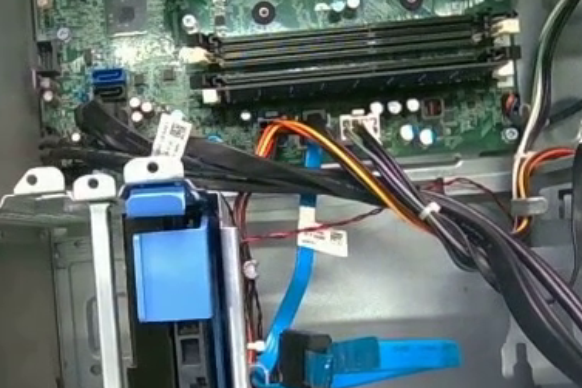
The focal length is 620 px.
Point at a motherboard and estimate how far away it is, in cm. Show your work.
Position in the image: (233, 0)
Edges: (36, 14), (511, 14)
Size in the image = 511 − 36 = 475 px
True size ≈ 24.0 cm
Distance from the camera = focal length × true size ÷ size in the image = 620 × 24.0 ÷ 475 = 31.3 cm
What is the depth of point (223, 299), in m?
0.19
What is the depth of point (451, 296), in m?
0.33
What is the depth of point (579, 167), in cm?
24.1
